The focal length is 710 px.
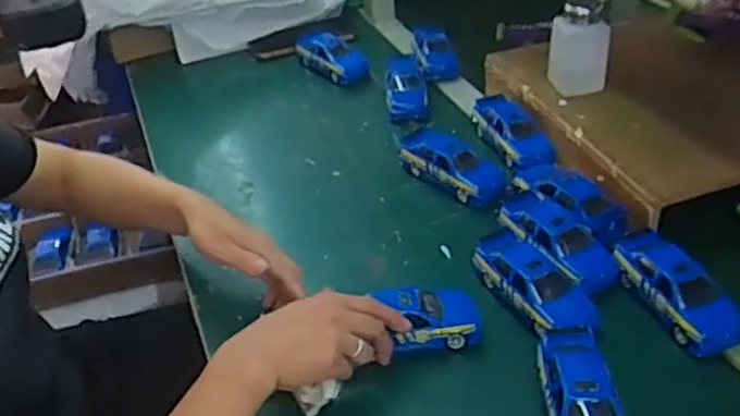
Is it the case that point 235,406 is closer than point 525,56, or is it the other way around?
point 235,406

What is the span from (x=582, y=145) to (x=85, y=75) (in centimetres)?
81.4

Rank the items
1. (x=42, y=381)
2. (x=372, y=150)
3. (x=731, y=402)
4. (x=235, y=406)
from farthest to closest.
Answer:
(x=372, y=150) → (x=42, y=381) → (x=731, y=402) → (x=235, y=406)

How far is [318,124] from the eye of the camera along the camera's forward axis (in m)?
0.972

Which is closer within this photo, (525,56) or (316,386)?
(316,386)

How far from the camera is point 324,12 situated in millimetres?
1201

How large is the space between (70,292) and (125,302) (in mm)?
77

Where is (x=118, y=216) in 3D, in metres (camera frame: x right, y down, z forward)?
(-0.268, 0.009, 0.761)

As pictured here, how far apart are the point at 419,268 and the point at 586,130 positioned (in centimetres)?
25.8

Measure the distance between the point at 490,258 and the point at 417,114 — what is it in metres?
0.338

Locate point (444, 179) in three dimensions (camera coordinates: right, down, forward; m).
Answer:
(0.085, -0.033, 0.810)

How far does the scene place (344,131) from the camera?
954 mm

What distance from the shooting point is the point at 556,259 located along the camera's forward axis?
68.2 centimetres

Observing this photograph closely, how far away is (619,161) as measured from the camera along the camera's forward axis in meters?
0.759

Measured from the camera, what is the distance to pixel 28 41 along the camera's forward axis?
0.432 metres

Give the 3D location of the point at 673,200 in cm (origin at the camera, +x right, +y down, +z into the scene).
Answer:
(30.1, -0.7, 70.9)

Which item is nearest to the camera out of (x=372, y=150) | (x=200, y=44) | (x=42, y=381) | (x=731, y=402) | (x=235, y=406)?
(x=235, y=406)

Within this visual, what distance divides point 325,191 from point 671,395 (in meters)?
0.426

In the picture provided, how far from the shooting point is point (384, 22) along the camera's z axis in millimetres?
1226

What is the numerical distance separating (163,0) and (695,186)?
785 mm

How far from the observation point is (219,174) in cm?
89.4

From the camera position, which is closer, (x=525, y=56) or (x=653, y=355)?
(x=653, y=355)

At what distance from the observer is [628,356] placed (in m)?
0.738
